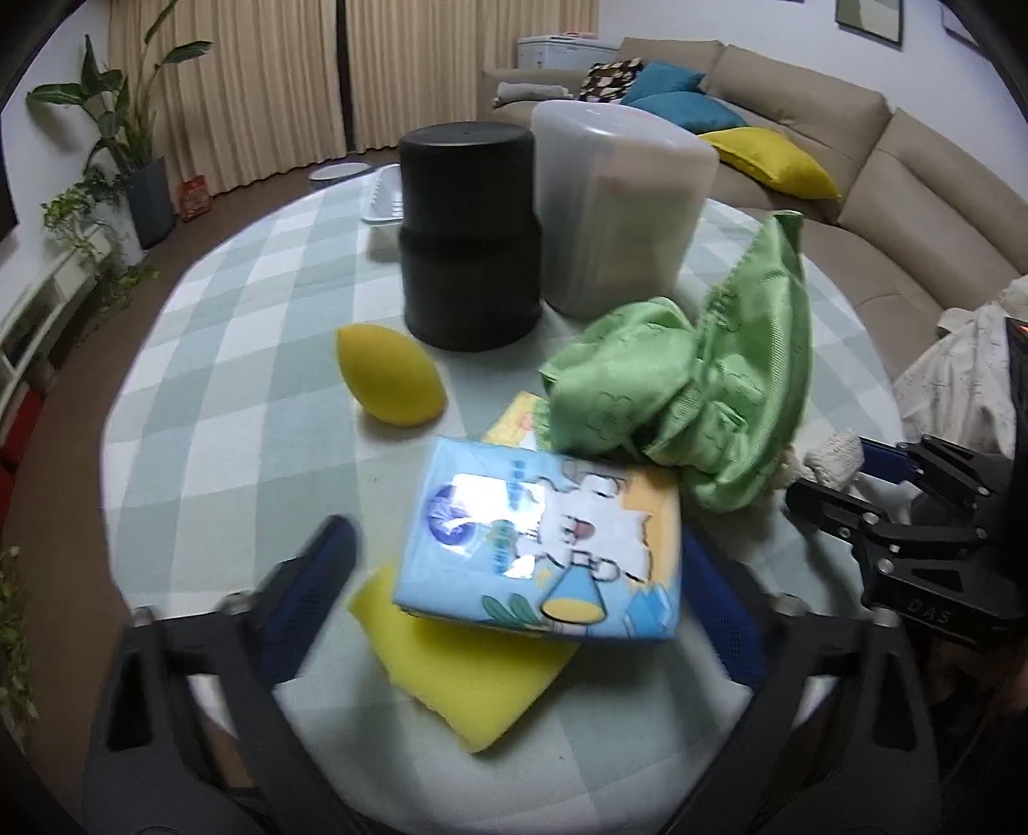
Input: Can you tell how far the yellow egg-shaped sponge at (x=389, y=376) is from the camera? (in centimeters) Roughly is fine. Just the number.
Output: 16
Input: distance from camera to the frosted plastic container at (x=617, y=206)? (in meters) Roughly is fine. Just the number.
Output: 0.17
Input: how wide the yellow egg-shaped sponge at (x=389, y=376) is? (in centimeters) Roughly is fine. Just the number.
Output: 4
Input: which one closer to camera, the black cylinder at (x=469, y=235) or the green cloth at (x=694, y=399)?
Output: green cloth
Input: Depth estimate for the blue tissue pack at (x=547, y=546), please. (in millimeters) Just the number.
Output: 95
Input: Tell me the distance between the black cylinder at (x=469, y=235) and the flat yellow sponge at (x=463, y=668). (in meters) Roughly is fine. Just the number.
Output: 0.17
